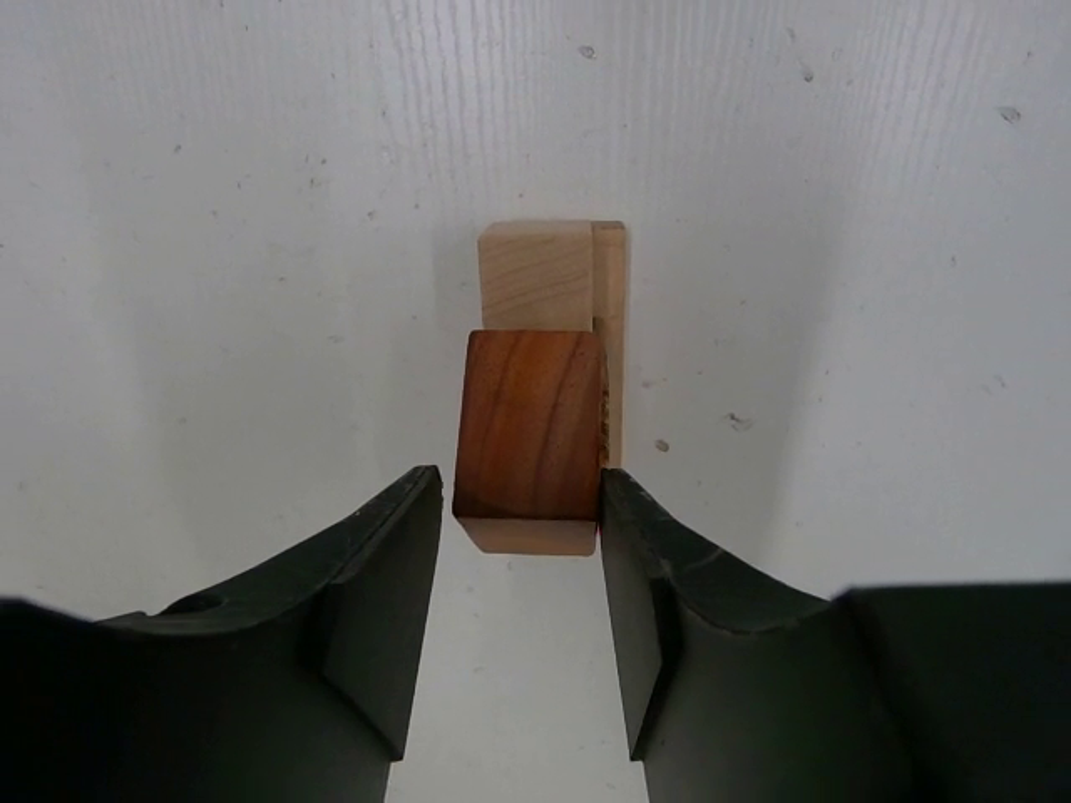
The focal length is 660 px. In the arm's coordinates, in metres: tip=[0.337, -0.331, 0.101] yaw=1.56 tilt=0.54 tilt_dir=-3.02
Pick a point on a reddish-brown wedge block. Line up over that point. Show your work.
Reddish-brown wedge block: at (529, 439)
Spot straight below the gripper: (514, 482)
Offset right in the image: about 0.004 m
Offset up in the image: about 0.012 m
Image right, in the arm's axes = (cos(yaw), sin(yaw)) = (cos(1.56), sin(1.56)) = (0.011, 1.000)
Image up, in the arm's axes = (-sin(yaw), cos(yaw)) = (-1.000, 0.011)
Move = offset right * image right + offset up * image up = 0.004 * (0.011, 1.000) + 0.012 * (-1.000, 0.011) = (-0.012, 0.004) m
New position = tip + move = (0.337, -0.331) + (-0.012, 0.004) = (0.325, -0.327) m
Length of the move = sqrt((-0.012)^2 + 0.004^2) = 0.013 m
Lined up before moving (within 0.02 m)? 0.013 < 0.02, so yes
